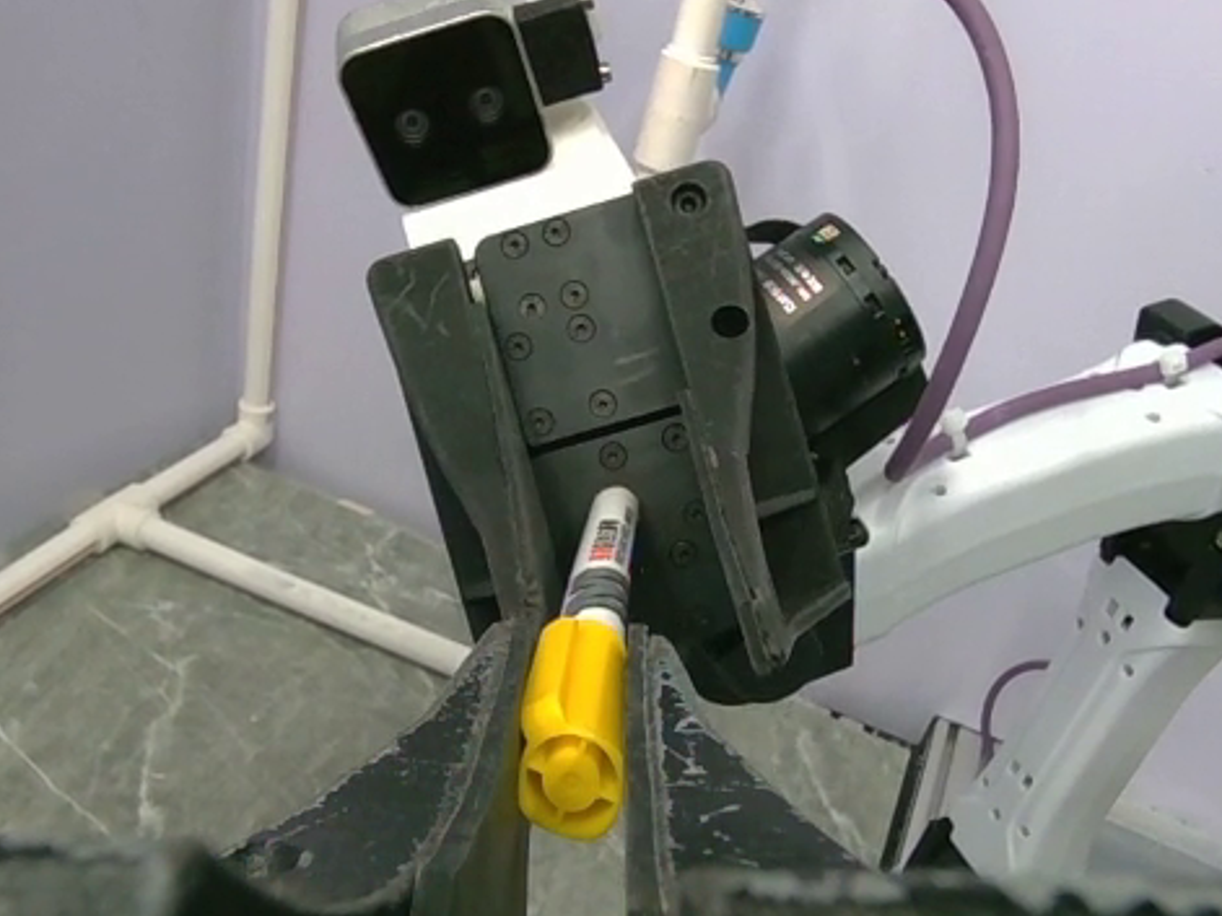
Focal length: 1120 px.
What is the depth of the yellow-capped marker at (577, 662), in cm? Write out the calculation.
True size ~ 1.1 cm
Edge pixels: (532, 660), (623, 665)
Size in the image = sqrt((623 - 532)**2 + (665 - 660)**2) = 91 px
Depth = focal length * true size / size in the image = 1120 * 1.1 / 91 = 13.5 cm
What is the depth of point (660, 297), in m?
0.249
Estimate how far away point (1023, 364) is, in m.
0.803
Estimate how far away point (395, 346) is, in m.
0.239
